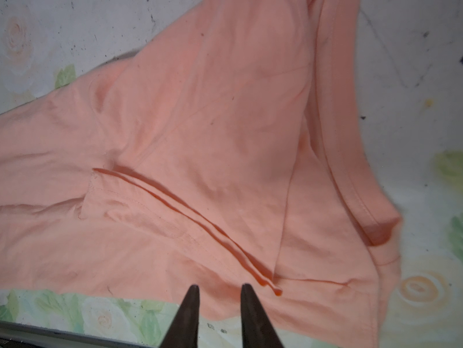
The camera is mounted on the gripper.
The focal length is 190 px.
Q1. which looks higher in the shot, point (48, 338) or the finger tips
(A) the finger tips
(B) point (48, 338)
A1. A

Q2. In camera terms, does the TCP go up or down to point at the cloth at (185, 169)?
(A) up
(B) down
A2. A

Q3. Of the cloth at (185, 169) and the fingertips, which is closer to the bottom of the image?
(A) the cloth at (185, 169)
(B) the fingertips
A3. B

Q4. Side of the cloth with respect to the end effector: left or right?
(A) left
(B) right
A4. A

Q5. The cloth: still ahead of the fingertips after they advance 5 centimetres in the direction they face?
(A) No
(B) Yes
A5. B

